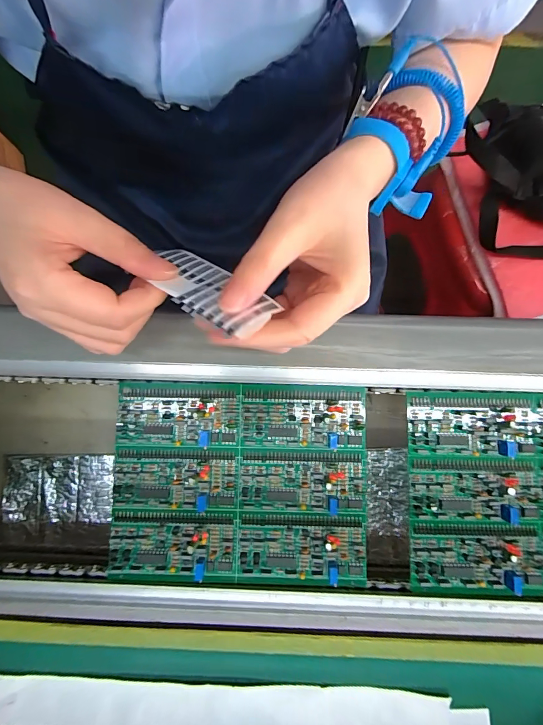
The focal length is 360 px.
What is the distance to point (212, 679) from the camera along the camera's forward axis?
21.5 cm

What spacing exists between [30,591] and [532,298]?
2.128 feet

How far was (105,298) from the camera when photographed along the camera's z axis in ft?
0.571

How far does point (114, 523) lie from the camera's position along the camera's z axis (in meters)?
0.235

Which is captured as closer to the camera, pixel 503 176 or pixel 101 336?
pixel 101 336

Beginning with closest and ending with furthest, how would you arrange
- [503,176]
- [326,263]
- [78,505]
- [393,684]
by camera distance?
[326,263], [393,684], [78,505], [503,176]

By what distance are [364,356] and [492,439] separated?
10.0cm

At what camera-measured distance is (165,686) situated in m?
0.215

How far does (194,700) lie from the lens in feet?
0.696

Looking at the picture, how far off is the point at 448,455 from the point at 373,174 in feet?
0.588

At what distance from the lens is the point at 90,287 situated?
172 millimetres

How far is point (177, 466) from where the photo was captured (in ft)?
0.786

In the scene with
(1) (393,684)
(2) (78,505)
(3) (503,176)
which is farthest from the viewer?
(3) (503,176)

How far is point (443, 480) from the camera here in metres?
0.234

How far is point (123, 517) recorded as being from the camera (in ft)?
0.772

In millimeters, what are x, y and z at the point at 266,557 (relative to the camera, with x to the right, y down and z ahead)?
(-3, 125, 231)

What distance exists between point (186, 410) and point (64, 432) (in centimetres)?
17.9

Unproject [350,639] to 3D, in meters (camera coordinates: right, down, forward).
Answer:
(0.046, 0.162, 0.210)

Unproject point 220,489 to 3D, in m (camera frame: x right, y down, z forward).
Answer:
(-0.034, 0.084, 0.237)

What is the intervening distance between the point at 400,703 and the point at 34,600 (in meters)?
0.232

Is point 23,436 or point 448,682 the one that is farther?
point 23,436

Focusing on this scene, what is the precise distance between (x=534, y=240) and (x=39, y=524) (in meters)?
0.708
